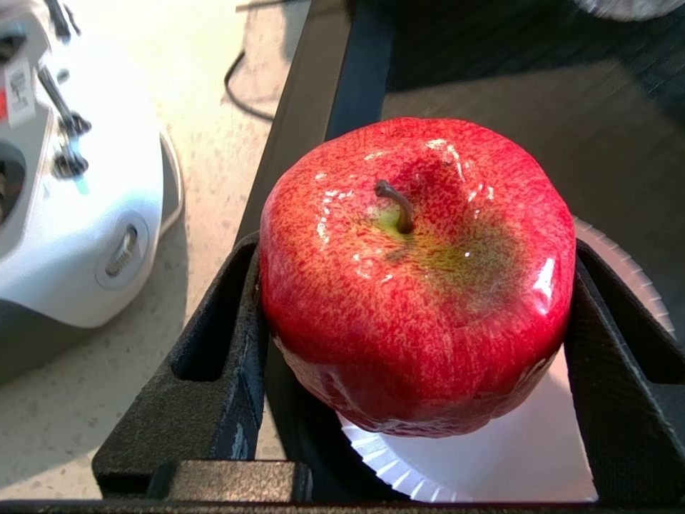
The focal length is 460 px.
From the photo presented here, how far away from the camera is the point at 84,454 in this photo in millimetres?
173

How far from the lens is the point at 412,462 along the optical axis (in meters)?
0.139

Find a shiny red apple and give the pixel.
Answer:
(416, 285)

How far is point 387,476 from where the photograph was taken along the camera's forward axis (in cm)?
13.6

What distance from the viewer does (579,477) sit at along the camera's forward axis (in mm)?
130

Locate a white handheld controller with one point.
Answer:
[24,193]

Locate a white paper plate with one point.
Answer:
(486,457)

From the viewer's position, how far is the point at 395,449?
141mm

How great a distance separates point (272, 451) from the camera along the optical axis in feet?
0.575

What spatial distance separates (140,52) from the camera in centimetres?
31.8
